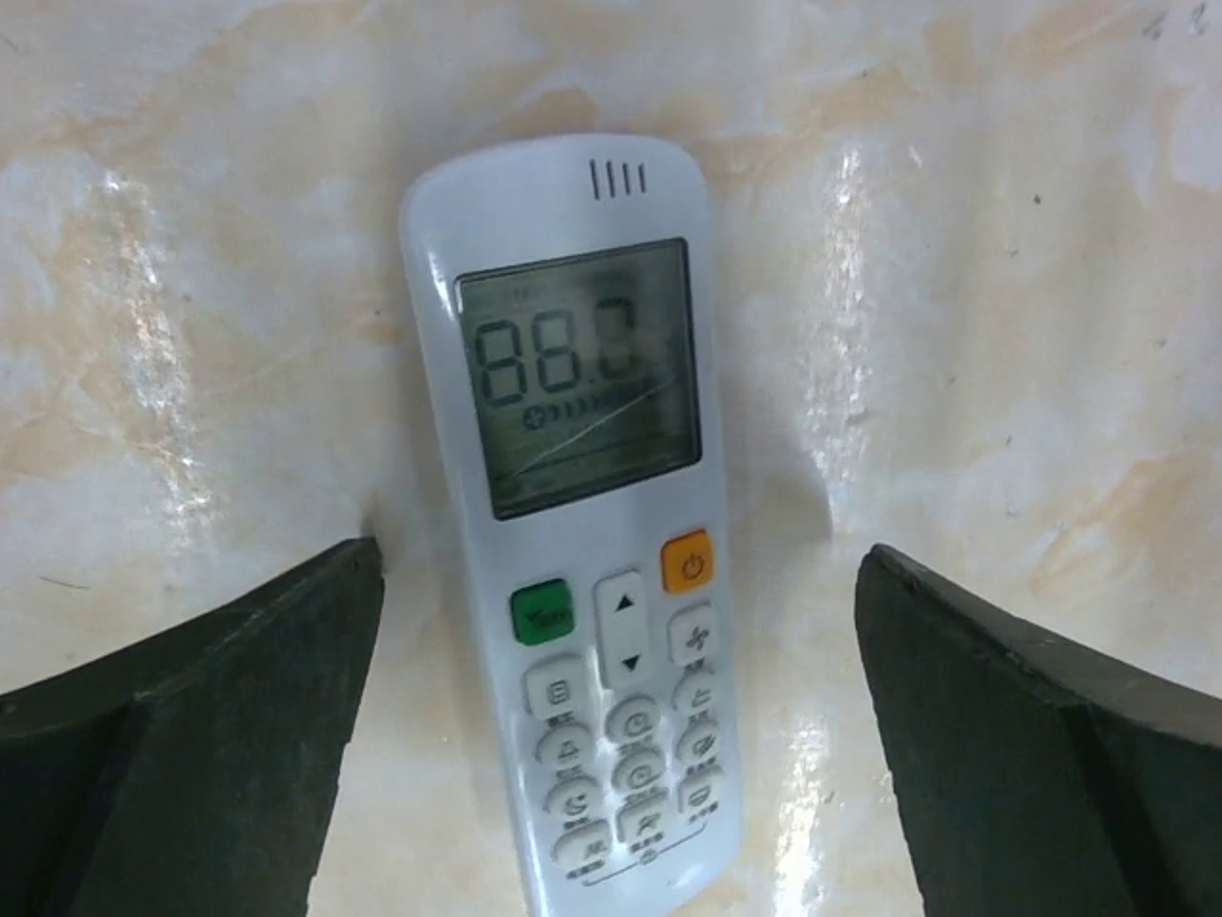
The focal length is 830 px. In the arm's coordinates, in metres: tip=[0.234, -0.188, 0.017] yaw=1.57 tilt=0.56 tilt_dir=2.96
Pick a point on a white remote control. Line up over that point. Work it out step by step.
White remote control: at (579, 497)
Going straight down, the gripper lands at: (609, 565)
Error right in the image ≈ -0.007 m
Error up in the image ≈ 0.018 m
Image right, in the arm's axes = (cos(yaw), sin(yaw)) = (cos(1.57), sin(1.57)) = (0.001, 1.000)
Image up, in the arm's axes = (-sin(yaw), cos(yaw)) = (-1.000, 0.001)
Move = error right × image right + error up × image up = -0.007 × (0.001, 1.000) + 0.018 × (-1.000, 0.001) = (-0.018, -0.007) m
Goal = tip + move = (0.234, -0.188) + (-0.018, -0.007) = (0.216, -0.195) m
Length of the move = √((-0.018)² + (-0.007)²) = 0.019 m
Lined up already (within 0.02 m)? 0.019 < 0.02, so yes
